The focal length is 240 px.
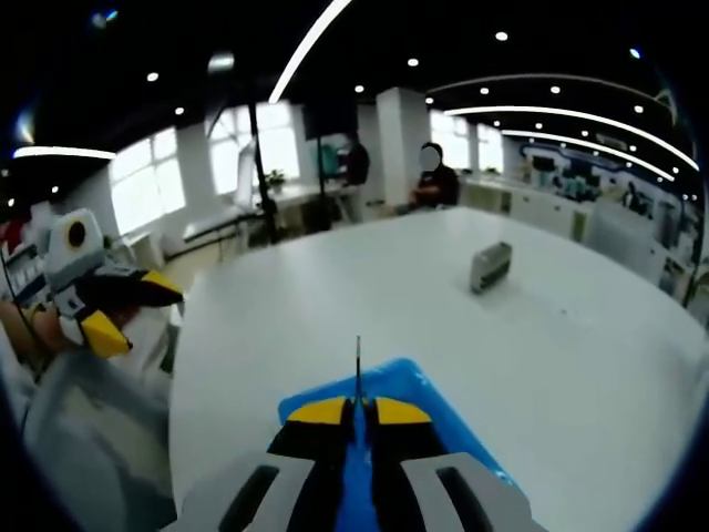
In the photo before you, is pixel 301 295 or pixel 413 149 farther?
pixel 413 149

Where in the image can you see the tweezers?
[357,371]

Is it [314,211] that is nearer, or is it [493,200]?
[314,211]

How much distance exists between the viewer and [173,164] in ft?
8.390

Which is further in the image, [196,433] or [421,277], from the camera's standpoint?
[421,277]

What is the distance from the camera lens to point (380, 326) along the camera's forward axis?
32.8cm

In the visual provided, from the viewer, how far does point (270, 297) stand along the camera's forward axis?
422 mm

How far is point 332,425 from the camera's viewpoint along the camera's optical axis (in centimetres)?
7.4

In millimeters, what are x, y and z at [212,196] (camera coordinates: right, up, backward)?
(-2382, 1400, -3119)

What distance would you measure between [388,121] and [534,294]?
392.4 cm

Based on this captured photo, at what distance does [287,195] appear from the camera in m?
2.069

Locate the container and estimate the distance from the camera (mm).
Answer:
(414, 387), 186 mm

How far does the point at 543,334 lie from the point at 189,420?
1.584 feet

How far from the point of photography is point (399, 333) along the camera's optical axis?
12.22 inches

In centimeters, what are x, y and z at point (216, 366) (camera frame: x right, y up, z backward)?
(-19.5, -11.6, -26.7)

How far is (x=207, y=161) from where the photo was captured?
9.325 feet

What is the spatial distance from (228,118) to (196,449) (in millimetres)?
4280

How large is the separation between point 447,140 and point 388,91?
6.690ft

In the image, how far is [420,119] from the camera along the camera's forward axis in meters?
3.160
